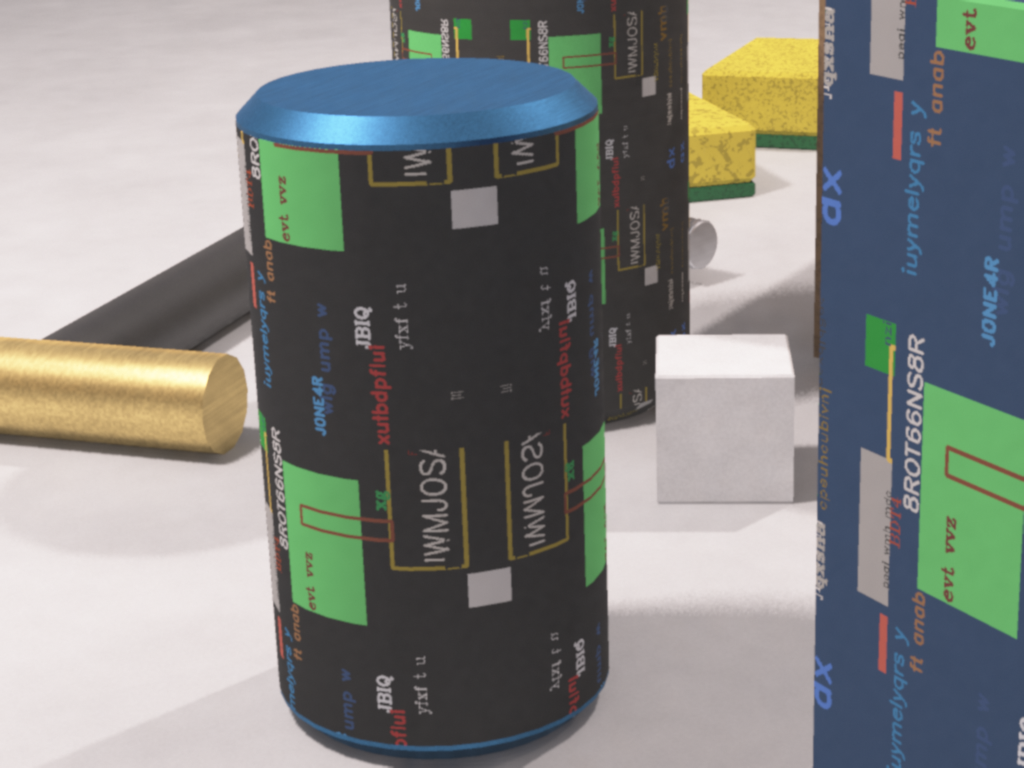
Depth estimate for the cube at [724, 419], please.
The distance between the lens and the cube at [724, 419] is 48.6 cm.
Depth estimate for the hammer at [139, 383], please.
The distance between the lens and the hammer at [139, 383] is 53.0 cm.
Depth estimate for the can at [430, 398], please.
The distance between the lens and the can at [430, 398] is 35.2 cm.
